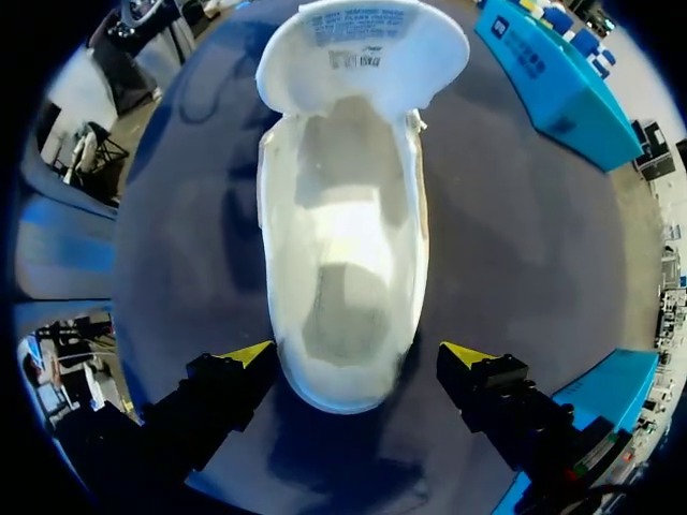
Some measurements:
**distance camera pixel 244,88
A) 206 mm
B) 428 mm**
A

**Estimate depth: pixel 477,196.
A) 207 mm
B) 325 mm**
A

**Distance from camera to pixel 391,414: does it exceed 82 mm?
A) Yes
B) No**
A

**How far does pixel 424,362 lie from the point of view of this shot?
A) 717 mm
B) 1388 mm
C) 371 mm
D) 192 mm**
D

